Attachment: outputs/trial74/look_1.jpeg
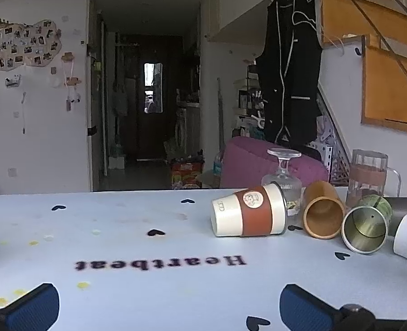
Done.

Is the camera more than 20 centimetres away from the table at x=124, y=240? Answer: yes
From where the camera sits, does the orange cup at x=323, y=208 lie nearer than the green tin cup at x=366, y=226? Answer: no
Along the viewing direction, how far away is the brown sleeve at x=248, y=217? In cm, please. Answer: roughly 46.0 centimetres
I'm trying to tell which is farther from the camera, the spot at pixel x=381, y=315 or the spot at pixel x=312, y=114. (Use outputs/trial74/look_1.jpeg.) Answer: the spot at pixel x=312, y=114
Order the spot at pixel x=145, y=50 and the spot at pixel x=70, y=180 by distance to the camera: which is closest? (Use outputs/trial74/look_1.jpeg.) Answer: the spot at pixel x=70, y=180
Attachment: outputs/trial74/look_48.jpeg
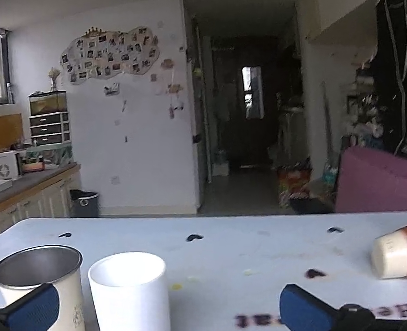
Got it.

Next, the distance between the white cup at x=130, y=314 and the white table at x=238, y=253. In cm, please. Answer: roughly 28.4 centimetres
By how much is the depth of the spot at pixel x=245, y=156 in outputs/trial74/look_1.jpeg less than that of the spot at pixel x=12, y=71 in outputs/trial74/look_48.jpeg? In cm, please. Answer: 137.5 centimetres
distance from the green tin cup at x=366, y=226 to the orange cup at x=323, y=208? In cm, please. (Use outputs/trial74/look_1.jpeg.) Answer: roughly 8.7 centimetres
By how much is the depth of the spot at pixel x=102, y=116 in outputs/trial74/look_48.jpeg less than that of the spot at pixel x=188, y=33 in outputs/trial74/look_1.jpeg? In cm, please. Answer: 118.6 centimetres
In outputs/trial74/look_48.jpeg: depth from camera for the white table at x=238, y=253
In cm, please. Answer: roughly 48.8 centimetres
